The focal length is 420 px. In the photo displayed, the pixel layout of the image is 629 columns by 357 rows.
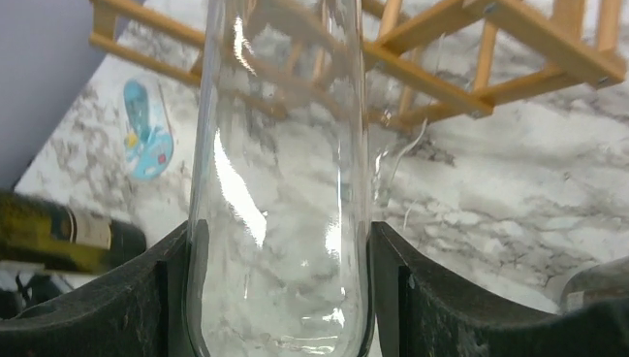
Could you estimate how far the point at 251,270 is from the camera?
0.119 meters

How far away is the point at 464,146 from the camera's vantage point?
453 mm

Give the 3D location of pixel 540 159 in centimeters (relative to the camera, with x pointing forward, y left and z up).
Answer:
(42.8, -22.8, 1.9)

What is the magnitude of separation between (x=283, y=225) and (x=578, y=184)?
391 millimetres

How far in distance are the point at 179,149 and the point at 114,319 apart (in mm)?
516

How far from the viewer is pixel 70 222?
42.2cm

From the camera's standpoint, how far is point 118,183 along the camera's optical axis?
57.7 cm

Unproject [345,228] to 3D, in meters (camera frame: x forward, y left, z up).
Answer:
(0.127, -0.009, -0.015)

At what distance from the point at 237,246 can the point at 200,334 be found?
2.6 cm

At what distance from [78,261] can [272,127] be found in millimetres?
403

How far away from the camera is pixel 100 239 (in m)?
0.459

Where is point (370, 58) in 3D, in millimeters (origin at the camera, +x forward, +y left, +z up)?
(332, -44, 94)

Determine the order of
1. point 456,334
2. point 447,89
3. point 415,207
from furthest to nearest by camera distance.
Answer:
point 415,207 → point 447,89 → point 456,334

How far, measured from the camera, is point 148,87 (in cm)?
60.8

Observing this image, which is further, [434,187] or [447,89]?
[434,187]

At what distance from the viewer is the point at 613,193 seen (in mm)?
400

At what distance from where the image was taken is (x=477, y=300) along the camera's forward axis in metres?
0.079

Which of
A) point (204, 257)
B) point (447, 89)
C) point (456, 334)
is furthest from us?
point (447, 89)

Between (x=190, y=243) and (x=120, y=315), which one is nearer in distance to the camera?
(x=120, y=315)

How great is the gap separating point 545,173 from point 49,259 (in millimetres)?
502

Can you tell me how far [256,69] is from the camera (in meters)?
0.139

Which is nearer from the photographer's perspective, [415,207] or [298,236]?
[298,236]
